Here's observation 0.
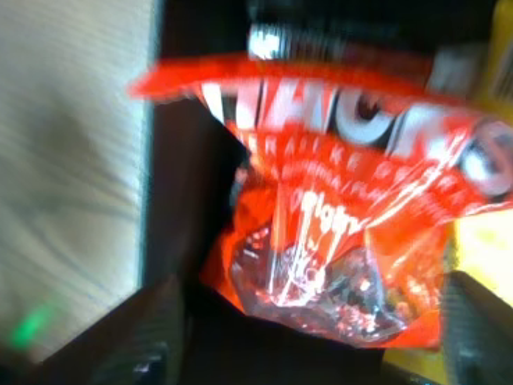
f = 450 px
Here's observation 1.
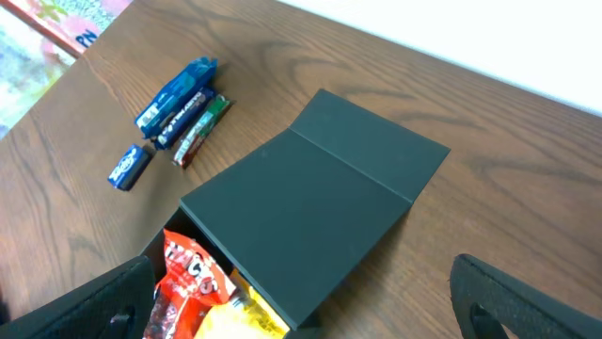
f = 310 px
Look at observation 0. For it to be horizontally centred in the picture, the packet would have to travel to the left.
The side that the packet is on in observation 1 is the left.
